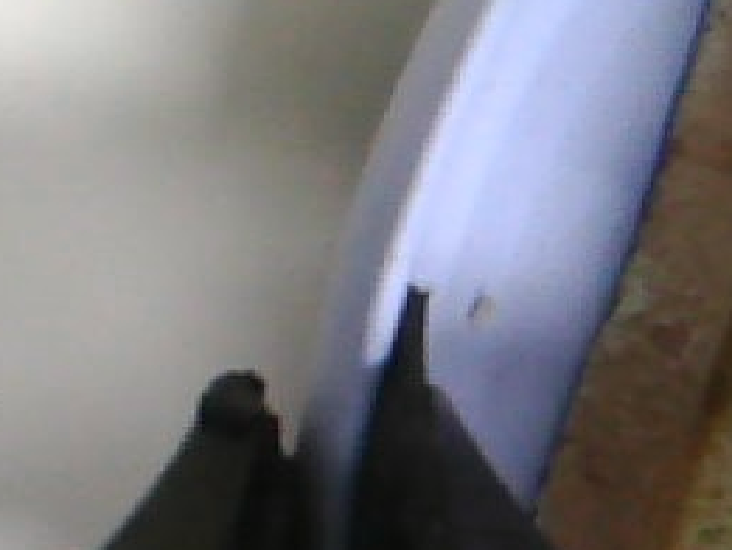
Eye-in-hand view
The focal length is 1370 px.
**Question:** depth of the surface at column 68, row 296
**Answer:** 0.161 m

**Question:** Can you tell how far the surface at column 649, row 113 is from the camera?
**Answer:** 0.156 m

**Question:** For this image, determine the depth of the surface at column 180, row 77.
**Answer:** 0.169 m

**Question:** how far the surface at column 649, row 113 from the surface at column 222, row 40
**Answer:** 0.054 m

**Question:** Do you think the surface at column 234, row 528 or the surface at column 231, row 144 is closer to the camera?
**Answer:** The surface at column 234, row 528

